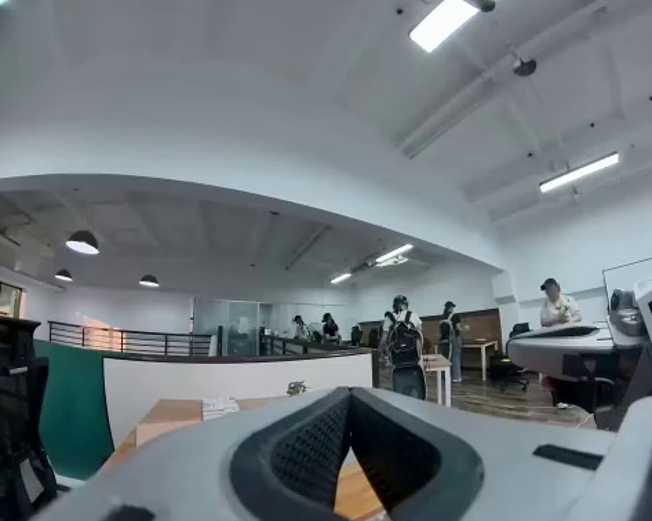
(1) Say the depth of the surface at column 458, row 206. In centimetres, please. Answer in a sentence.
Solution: Along the camera's viewing axis, the surface at column 458, row 206 is 297.8 centimetres out.
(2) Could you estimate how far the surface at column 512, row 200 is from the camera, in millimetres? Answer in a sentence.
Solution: The z-distance from the camera to the surface at column 512, row 200 is 3015 millimetres.
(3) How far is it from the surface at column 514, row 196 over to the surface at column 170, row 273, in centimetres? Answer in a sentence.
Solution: Measured point to point, the surface at column 514, row 196 and the surface at column 170, row 273 are 830.6 centimetres apart.
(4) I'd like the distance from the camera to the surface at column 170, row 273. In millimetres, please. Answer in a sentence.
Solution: Along the camera's viewing axis, the surface at column 170, row 273 is 5210 millimetres out.
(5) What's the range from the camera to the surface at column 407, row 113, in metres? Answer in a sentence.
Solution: From where the picture was taken, the surface at column 407, row 113 is about 2.221 metres away.
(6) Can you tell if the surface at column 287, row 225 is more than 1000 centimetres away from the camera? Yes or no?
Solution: no
